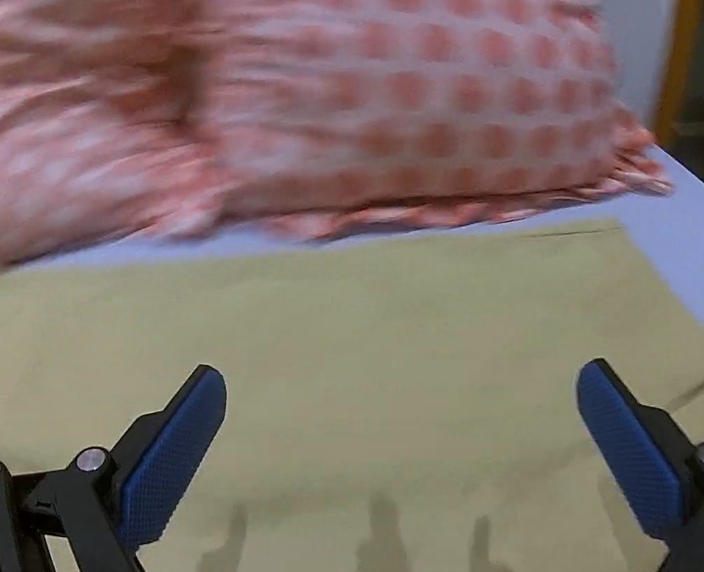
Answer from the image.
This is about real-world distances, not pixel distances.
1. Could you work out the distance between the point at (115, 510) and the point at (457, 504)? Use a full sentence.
The point at (115, 510) and the point at (457, 504) are 15.9 cm apart.
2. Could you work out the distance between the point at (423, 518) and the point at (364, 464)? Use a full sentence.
The point at (423, 518) and the point at (364, 464) are 4.0 cm apart.
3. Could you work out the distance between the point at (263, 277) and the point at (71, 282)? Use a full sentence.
The point at (263, 277) and the point at (71, 282) are 17.9 cm apart.
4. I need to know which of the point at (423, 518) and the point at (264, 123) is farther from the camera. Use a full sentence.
In terms of distance to the camera, between the point at (423, 518) and the point at (264, 123) the larger belongs to the point at (264, 123).
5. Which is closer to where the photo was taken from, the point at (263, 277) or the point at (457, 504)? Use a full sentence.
Between the point at (263, 277) and the point at (457, 504), the one more in the foreground is the point at (457, 504).
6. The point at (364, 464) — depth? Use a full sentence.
From the lens, the point at (364, 464) is about 19.9 cm away.
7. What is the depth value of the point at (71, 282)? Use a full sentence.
The distance between the camera and the point at (71, 282) comes out to 31.1 cm.
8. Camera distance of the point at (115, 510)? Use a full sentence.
The distance between the lens and the point at (115, 510) is 6.3 cm.
